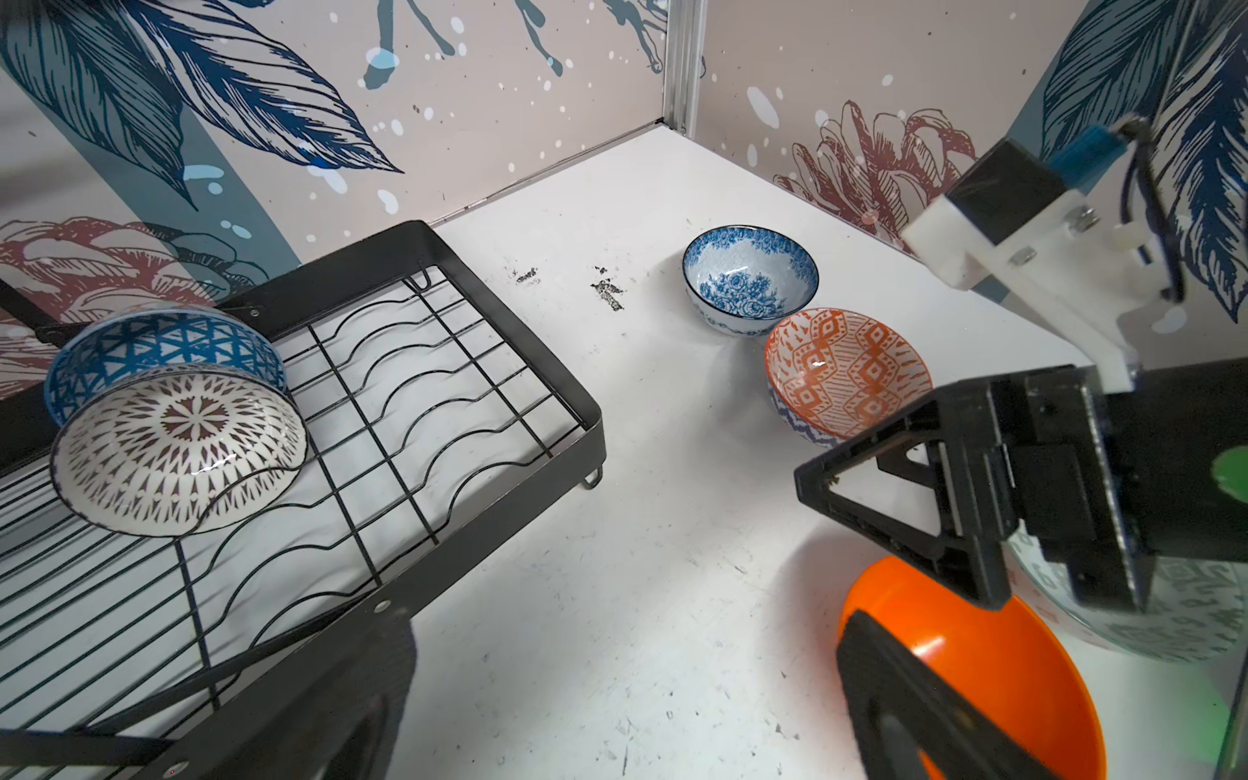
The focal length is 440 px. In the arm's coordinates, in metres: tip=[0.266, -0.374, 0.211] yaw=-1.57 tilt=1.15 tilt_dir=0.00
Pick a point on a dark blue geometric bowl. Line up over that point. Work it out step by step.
Dark blue geometric bowl: at (136, 342)
Where the gripper would land: (620, 716)
Offset right in the image ≈ -0.291 m
Offset up in the image ≈ 0.166 m
Image right, in the arm's axes = (cos(yaw), sin(yaw)) = (cos(-1.57), sin(-1.57)) = (0.001, -1.000)
Image up, in the arm's axes = (-sin(yaw), cos(yaw)) = (1.000, 0.001)
Move = offset right × image right + offset up × image up = -0.291 × (0.001, -1.000) + 0.166 × (1.000, 0.001) = (0.166, 0.291) m
Goal = tip + move = (0.266, -0.374) + (0.166, 0.291) = (0.432, -0.083) m
Distance to move = √(0.166² + 0.291²) = 0.335 m
Already lined up (within 0.02 m)? 0.335 ≥ 0.02, so no
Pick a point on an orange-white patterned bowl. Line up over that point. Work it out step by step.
Orange-white patterned bowl: at (847, 372)
Where the gripper would land: (620, 716)
Offset right in the image ≈ 0.191 m
Offset up in the image ≈ 0.215 m
Image right, in the arm's axes = (cos(yaw), sin(yaw)) = (cos(-1.57), sin(-1.57)) = (0.001, -1.000)
Image up, in the arm's axes = (-sin(yaw), cos(yaw)) = (1.000, 0.001)
Move = offset right × image right + offset up × image up = 0.191 × (0.001, -1.000) + 0.215 × (1.000, 0.001) = (0.215, -0.191) m
Goal = tip + move = (0.266, -0.374) + (0.215, -0.191) = (0.481, -0.565) m
Distance to move = √(0.215² + (-0.191)²) = 0.288 m
Already lined up (within 0.02 m)? 0.288 ≥ 0.02, so no
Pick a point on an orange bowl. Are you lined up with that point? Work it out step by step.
Orange bowl: at (994, 654)
Where the gripper would land: (620, 716)
Offset right in the image ≈ 0.207 m
Offset up in the image ≈ 0.022 m
Image right, in the arm's axes = (cos(yaw), sin(yaw)) = (cos(-1.57), sin(-1.57)) = (0.001, -1.000)
Image up, in the arm's axes = (-sin(yaw), cos(yaw)) = (1.000, 0.001)
Move = offset right × image right + offset up × image up = 0.207 × (0.001, -1.000) + 0.022 × (1.000, 0.001) = (0.022, -0.207) m
Goal = tip + move = (0.266, -0.374) + (0.022, -0.207) = (0.288, -0.581) m
Distance to move = √(0.022² + (-0.207)²) = 0.208 m
Lined up (within 0.02 m)? 0.208 ≥ 0.02, so no
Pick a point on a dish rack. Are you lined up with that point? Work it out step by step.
Dish rack: at (166, 643)
Where the gripper would land: (620, 716)
Offset right in the image ≈ -0.263 m
Offset up in the image ≈ 0.033 m
Image right, in the arm's axes = (cos(yaw), sin(yaw)) = (cos(-1.57), sin(-1.57)) = (0.001, -1.000)
Image up, in the arm's axes = (-sin(yaw), cos(yaw)) = (1.000, 0.001)
Move = offset right × image right + offset up × image up = -0.263 × (0.001, -1.000) + 0.033 × (1.000, 0.001) = (0.033, 0.263) m
Goal = tip + move = (0.266, -0.374) + (0.033, 0.263) = (0.299, -0.111) m
Distance to move = √(0.033² + 0.263²) = 0.265 m
Lined up (within 0.02 m)? 0.265 ≥ 0.02, so no
